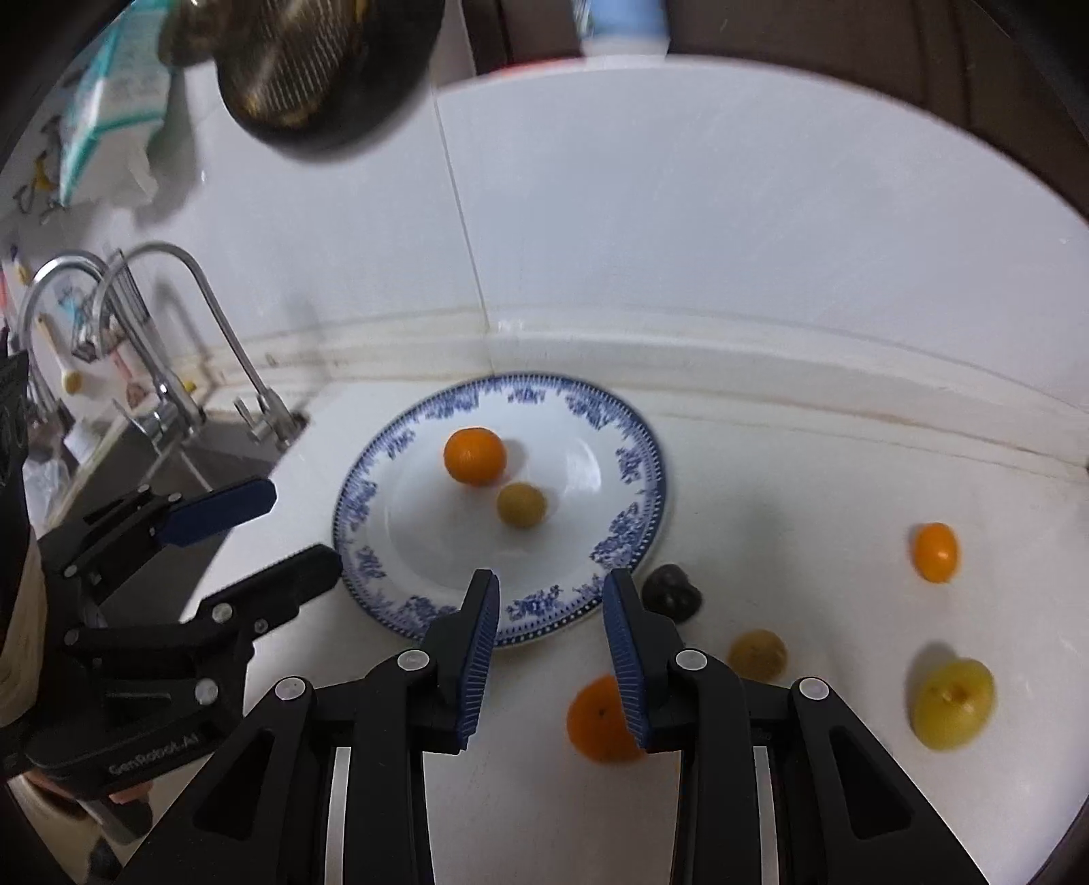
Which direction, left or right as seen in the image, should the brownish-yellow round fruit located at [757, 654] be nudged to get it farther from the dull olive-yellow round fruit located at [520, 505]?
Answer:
right
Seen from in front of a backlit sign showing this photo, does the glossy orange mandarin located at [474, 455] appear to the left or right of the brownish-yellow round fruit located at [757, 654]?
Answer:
left
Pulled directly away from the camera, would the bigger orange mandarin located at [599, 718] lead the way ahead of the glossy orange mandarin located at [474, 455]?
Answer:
no
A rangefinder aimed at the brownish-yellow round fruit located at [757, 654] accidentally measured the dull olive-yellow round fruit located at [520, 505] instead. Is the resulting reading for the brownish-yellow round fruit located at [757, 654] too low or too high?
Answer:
too high
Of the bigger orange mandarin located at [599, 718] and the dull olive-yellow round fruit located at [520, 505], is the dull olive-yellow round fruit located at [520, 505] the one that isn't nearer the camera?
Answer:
yes
